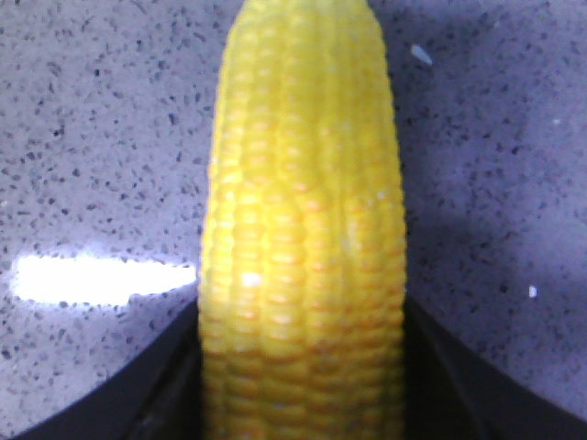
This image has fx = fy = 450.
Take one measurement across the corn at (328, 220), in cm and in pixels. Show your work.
Real span ~ 4.2 cm
Endpoints: (204, 220), (404, 220)
Apparent span = 404 - 204 = 200 px
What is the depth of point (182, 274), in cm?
13.6
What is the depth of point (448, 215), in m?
0.137
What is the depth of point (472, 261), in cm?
13.8
